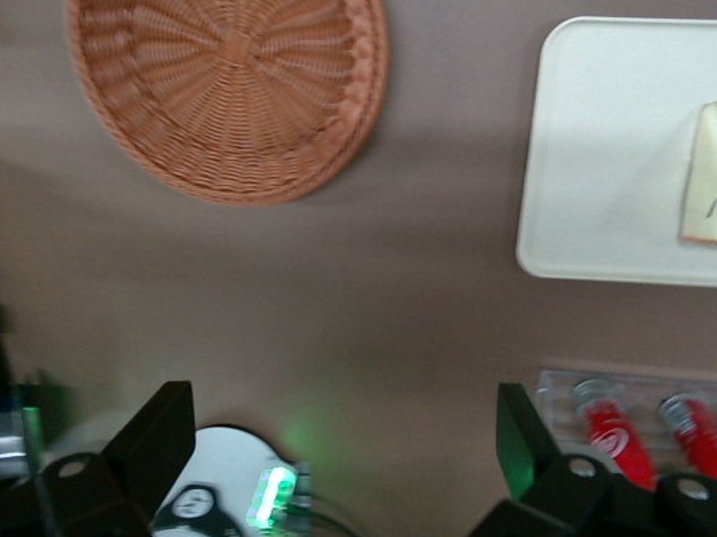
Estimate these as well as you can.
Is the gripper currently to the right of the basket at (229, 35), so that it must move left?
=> Yes
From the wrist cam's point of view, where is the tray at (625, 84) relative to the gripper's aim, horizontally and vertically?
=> 9.5 in right / 5.1 in up
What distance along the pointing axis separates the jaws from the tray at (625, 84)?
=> 13.9 in
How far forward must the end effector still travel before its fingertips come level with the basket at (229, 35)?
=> 14.4 in
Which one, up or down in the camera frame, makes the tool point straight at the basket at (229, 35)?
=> Up
